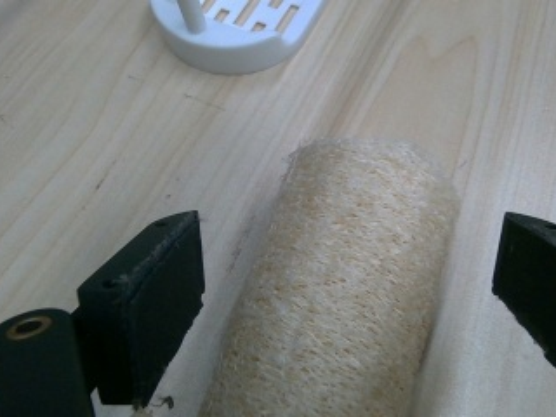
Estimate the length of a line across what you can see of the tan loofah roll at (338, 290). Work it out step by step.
True size ≈ 4.4 cm
Edge pixels: (255, 265), (431, 318)
Size in the image = √((431 - 255)² + (318 - 265)²) = 184 px
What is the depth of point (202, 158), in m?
0.143
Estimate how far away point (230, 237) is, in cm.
13.3
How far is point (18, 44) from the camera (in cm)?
16.1
